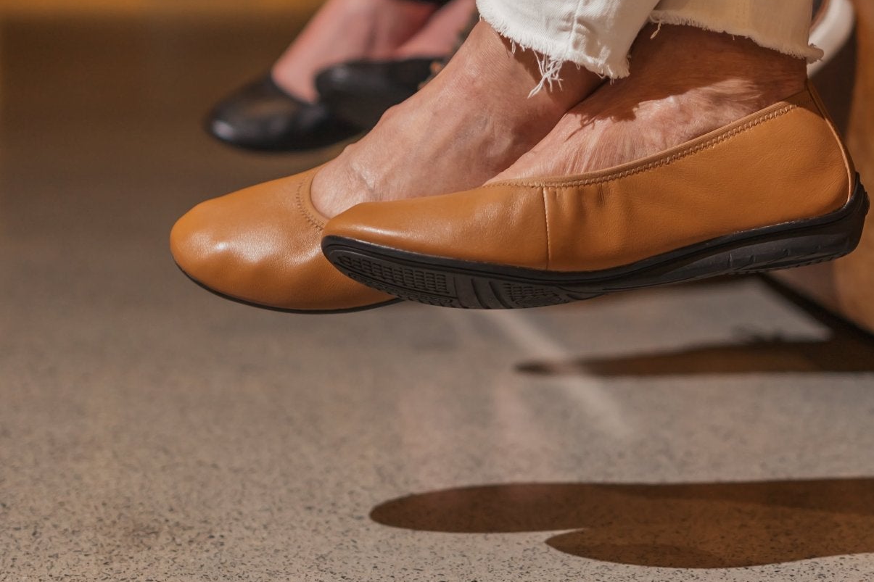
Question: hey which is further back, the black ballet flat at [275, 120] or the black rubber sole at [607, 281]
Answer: the black ballet flat

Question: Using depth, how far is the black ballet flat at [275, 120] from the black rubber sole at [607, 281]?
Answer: 59.7 centimetres

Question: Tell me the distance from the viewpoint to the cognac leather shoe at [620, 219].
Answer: 88.1 centimetres

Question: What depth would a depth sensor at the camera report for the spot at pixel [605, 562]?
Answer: 93.4 centimetres

